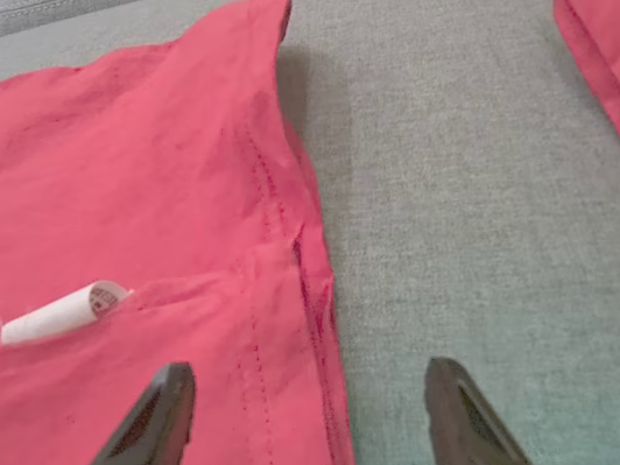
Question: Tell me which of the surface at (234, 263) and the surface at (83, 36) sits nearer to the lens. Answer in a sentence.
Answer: Comparing the surface at (234, 263) with the surface at (83, 36), the nearer to the camera is the surface at (234, 263).

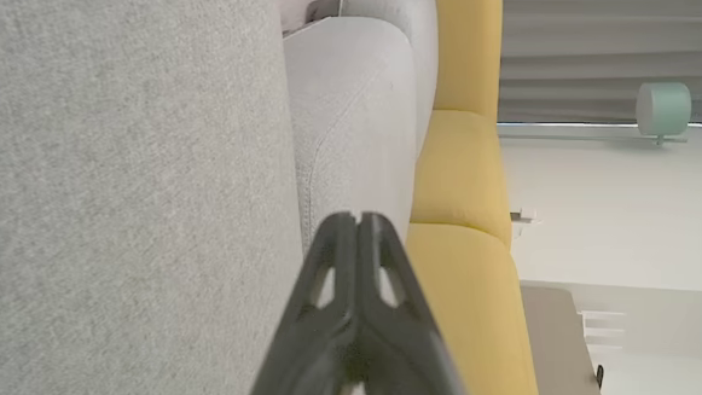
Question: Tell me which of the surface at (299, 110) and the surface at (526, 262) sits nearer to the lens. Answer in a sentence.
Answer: Comparing the surface at (299, 110) with the surface at (526, 262), the nearer to the camera is the surface at (299, 110).

